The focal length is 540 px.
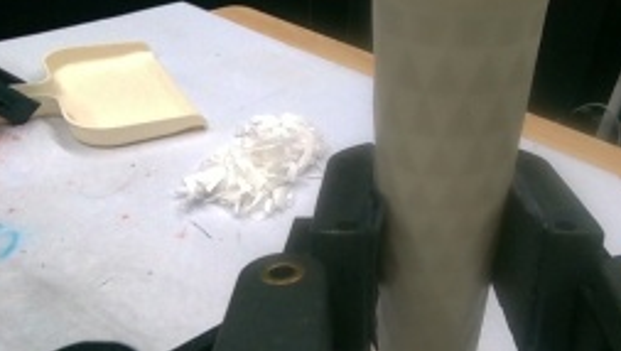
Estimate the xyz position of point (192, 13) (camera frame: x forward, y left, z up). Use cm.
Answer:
(72.1, 14.9, 21.1)

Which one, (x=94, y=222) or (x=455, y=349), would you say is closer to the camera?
(x=455, y=349)

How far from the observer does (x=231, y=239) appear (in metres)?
0.362

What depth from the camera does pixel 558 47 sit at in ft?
5.744

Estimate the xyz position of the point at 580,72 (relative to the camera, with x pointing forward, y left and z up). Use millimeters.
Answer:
(1688, -910, 349)

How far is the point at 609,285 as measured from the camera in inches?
2.51

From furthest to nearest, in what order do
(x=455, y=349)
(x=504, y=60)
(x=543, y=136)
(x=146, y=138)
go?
(x=543, y=136) > (x=146, y=138) > (x=455, y=349) > (x=504, y=60)

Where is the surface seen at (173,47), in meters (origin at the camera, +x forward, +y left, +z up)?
(0.620, 0.149, 0.142)

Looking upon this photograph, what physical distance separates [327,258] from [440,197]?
19 millimetres

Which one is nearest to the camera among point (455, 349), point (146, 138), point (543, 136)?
point (455, 349)

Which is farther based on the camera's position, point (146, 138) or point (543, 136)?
point (543, 136)

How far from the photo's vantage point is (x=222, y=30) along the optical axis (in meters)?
0.675

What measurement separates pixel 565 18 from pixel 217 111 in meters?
1.589

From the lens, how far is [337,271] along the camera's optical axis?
7.7cm

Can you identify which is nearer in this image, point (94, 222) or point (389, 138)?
point (389, 138)

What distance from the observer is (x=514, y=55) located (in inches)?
2.65

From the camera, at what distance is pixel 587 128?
1.708 m

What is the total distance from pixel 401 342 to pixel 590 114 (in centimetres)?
185.5

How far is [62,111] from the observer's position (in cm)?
47.5

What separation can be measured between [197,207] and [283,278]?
32.7 cm

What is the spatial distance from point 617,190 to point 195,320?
351 mm

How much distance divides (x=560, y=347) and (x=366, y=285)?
0.101ft

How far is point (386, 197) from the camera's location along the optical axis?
0.085 metres
